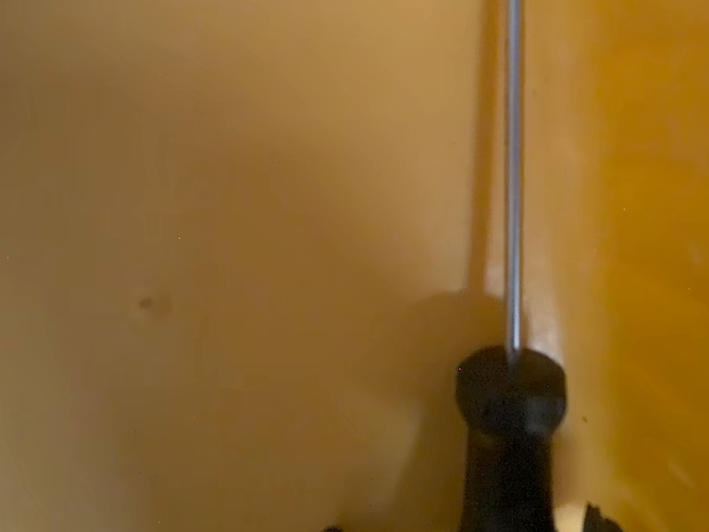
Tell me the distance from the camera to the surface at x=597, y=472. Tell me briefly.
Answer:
0.094 m or so.
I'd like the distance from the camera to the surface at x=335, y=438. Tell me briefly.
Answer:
I'd estimate 0.091 m.
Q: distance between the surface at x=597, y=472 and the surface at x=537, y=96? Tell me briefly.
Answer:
About 0.067 m.
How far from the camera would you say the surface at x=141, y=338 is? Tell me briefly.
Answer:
It's about 0.085 m away.
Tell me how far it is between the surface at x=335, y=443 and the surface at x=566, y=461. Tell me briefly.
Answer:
I'd say 0.043 m.
